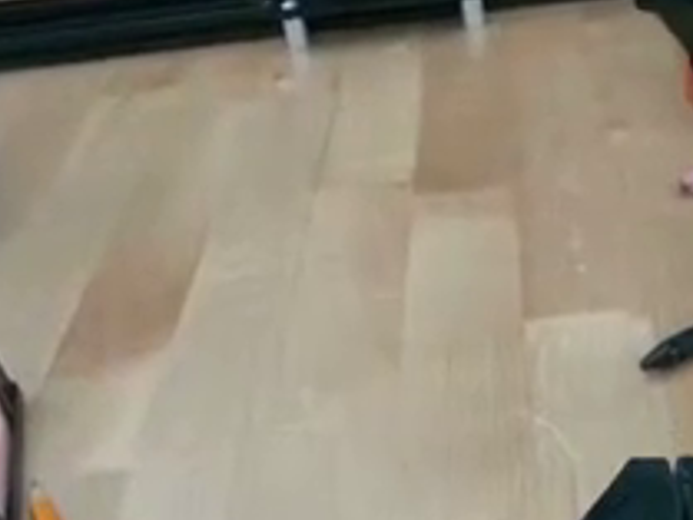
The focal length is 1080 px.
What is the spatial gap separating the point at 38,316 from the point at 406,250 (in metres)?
0.155

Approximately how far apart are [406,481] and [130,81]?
382 millimetres

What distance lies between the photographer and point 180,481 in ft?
1.225

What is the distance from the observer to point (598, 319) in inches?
15.60

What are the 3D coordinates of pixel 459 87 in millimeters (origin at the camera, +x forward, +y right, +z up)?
(576, 62, 91)

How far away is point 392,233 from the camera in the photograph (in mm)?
475

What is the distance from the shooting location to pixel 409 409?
378 millimetres

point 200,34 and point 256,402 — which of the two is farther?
point 200,34

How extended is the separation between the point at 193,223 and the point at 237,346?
101 mm

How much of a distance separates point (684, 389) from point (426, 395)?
0.091 metres

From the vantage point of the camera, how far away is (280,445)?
1.241 feet

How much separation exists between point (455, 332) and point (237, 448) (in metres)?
0.092

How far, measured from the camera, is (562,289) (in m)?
0.416

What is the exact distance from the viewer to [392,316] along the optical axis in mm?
425

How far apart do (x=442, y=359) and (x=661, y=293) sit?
0.291ft

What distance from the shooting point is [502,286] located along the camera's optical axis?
426mm

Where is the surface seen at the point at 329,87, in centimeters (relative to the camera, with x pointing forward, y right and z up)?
(60.4, -0.6, 9.3)

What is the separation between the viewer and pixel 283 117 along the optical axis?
587mm

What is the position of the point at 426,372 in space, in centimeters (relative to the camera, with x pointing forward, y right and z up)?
(39.2, 3.0, -4.1)
